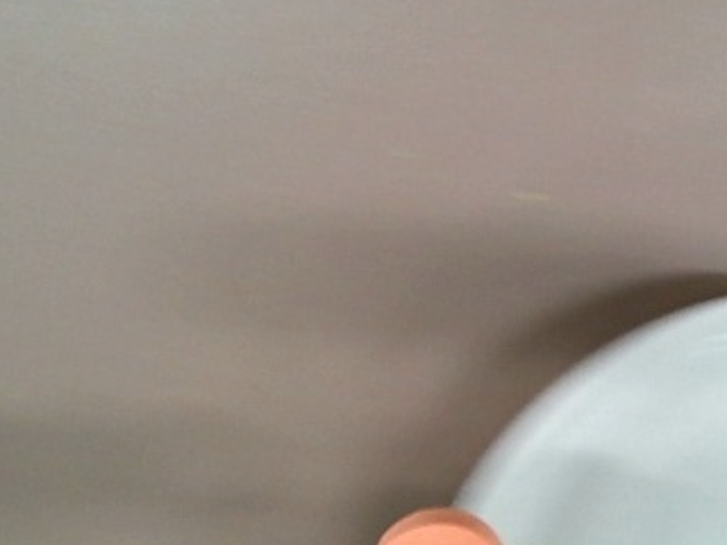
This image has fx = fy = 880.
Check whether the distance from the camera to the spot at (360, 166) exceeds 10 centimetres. yes
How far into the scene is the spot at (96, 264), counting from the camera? 22.8 centimetres
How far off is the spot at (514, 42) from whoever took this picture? 21.7 centimetres
